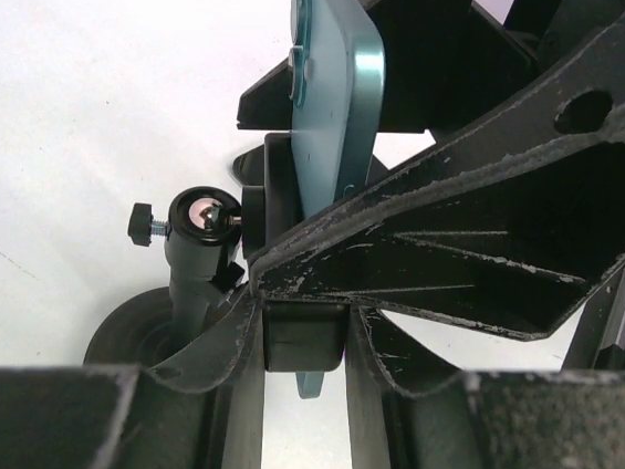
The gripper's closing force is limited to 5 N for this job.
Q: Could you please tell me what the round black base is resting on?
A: The round black base is resting on a white surface.
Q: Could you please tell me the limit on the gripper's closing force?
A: 5 N
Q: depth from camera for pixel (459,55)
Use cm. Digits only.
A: 15.3
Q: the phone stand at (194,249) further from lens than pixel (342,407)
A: yes
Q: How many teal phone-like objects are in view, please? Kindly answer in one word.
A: One
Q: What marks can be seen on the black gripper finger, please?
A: Pale scratches and scuffs
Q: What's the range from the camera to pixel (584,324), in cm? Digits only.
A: 43.7
